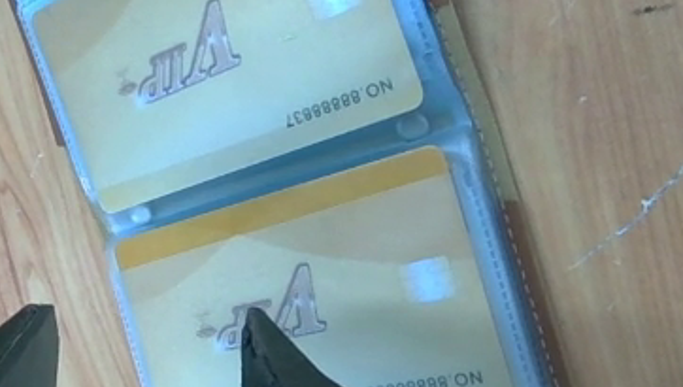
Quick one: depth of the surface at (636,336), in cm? About 18.0 cm
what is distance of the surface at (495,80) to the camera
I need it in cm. About 17.8 cm
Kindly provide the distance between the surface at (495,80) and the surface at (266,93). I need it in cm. About 4.7 cm
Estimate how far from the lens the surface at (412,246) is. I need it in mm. About 172 mm
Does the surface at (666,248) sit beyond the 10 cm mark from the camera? Yes
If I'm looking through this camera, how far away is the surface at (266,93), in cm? About 17.8 cm
